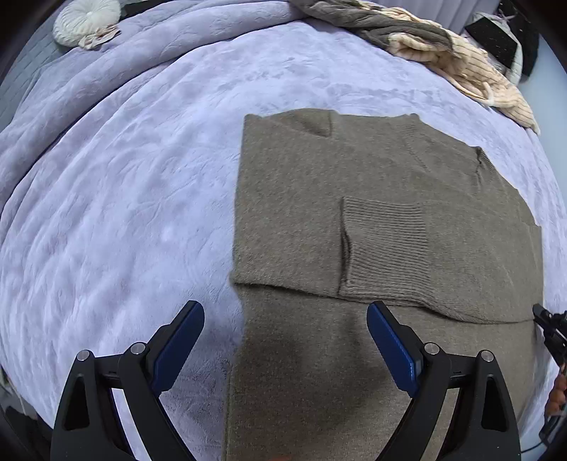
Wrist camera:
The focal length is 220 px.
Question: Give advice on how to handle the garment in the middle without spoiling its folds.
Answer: Grip it gently by an edge and move it slowly, keeping the folded layers together.

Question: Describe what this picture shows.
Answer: A partly folded olive-brown garment lies on a pale lavender sheet, with black gripper fingers in the foreground and other bunched fabric at the top.

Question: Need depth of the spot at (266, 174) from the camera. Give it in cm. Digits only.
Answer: 17.1

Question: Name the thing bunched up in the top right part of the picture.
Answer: Cream and brown fabric

